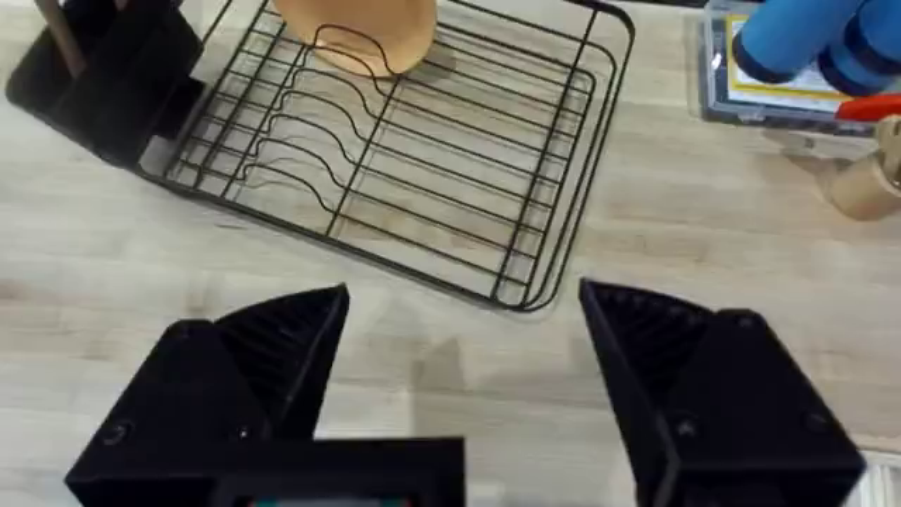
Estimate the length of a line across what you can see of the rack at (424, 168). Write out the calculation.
Actual size ≈ 40.2 cm
Opposite edges: (237, 47), (594, 170)
Size in pixels = √((594 − 237)² + (170 − 47)²) = 378 px
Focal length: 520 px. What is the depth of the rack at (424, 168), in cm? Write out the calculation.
Distance = focal length × actual size / size in pixels = 520 × 40.2 / 378 = 55.3 cm
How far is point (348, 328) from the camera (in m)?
0.476
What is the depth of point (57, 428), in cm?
44.5
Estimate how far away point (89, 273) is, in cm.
48.5
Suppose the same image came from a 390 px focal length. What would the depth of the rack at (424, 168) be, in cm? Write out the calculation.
Distance = focal length × actual size / size in pixels = 390 × 40.2 / 378 = 41.5 cm
